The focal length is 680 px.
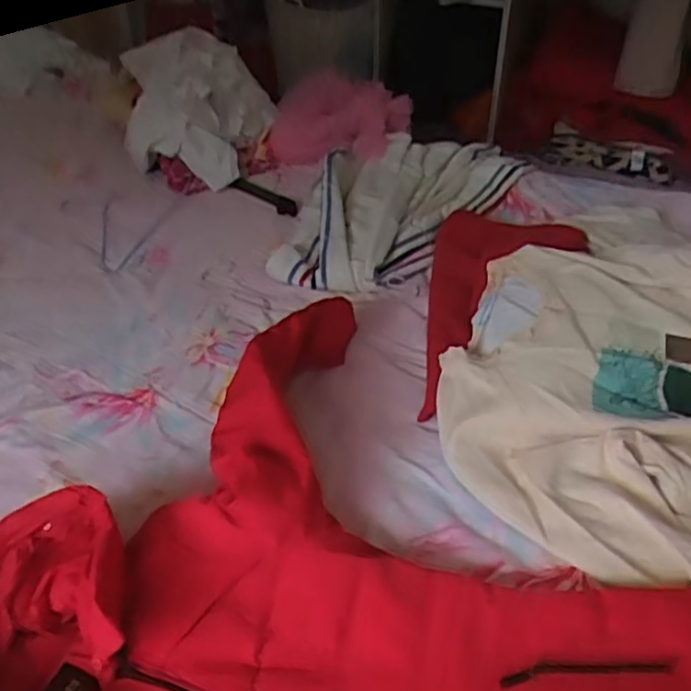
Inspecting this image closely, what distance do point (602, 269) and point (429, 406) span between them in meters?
0.349

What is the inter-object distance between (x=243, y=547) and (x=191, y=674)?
0.122 metres

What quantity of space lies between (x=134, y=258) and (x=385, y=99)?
0.586 m

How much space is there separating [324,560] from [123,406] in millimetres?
378

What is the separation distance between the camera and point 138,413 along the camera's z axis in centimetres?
90.1

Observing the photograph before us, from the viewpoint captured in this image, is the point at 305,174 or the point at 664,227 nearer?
the point at 664,227

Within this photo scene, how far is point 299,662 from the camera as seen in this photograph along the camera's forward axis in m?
0.648

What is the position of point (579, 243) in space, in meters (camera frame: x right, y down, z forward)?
(0.374, -0.164, 1.090)

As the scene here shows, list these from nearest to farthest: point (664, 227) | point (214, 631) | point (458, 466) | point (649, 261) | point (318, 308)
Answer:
point (214, 631), point (458, 466), point (318, 308), point (649, 261), point (664, 227)

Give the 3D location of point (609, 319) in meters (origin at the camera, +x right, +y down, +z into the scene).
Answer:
(0.369, -0.037, 0.951)

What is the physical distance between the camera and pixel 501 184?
1313mm

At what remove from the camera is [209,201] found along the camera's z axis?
1.276 m

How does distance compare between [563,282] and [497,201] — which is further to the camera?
[497,201]

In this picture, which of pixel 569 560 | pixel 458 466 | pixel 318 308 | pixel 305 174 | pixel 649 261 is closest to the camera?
pixel 569 560

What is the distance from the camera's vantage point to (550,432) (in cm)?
84.8

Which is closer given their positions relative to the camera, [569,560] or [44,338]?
[569,560]

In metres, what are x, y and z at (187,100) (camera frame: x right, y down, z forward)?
(-0.277, -0.430, 1.196)

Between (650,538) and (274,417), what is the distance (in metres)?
0.432

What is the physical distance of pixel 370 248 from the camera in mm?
1105

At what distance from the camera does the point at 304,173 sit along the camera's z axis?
132.5cm

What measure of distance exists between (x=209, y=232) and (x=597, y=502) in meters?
0.780

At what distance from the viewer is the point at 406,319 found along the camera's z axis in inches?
42.06

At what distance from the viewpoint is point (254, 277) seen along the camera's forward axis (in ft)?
3.766
